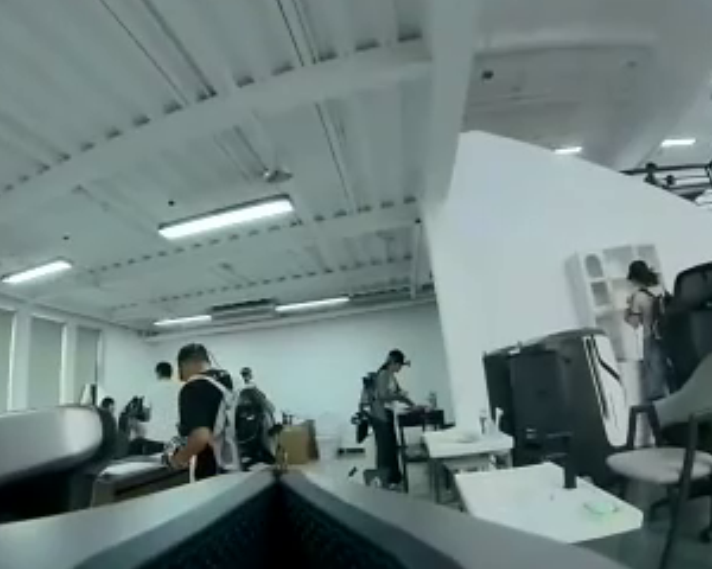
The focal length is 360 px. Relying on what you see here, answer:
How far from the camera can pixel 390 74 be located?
5.711 feet

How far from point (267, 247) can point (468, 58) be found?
261.4cm

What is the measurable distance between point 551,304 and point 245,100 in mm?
3182

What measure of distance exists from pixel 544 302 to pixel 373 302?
102.10 inches

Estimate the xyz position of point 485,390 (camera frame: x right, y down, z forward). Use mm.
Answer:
(980, 774, 2611)

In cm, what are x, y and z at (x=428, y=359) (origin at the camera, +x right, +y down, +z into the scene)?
(108.1, 108.9, 525.6)

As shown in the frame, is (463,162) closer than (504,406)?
No

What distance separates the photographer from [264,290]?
487.0 cm

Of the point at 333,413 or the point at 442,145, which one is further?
the point at 333,413

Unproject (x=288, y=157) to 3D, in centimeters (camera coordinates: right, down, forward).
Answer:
(-48.3, -95.6, 255.7)

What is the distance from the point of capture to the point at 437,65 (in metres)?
1.660

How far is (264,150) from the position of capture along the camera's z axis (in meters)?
2.306

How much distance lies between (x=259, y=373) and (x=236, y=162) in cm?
350.3

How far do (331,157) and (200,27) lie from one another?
1.383 meters

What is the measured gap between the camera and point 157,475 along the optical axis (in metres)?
1.751

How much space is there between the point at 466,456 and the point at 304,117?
7.524 ft

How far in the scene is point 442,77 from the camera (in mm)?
1743

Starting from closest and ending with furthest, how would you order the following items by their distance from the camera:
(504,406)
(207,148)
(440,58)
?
(440,58) → (207,148) → (504,406)

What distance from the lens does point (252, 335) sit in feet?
17.026

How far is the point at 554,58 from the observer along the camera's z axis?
537.0 centimetres

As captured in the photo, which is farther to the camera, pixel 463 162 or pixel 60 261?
pixel 463 162

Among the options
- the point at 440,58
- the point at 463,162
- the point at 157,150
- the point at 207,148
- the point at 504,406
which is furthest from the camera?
the point at 463,162

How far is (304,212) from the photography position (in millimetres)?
3367
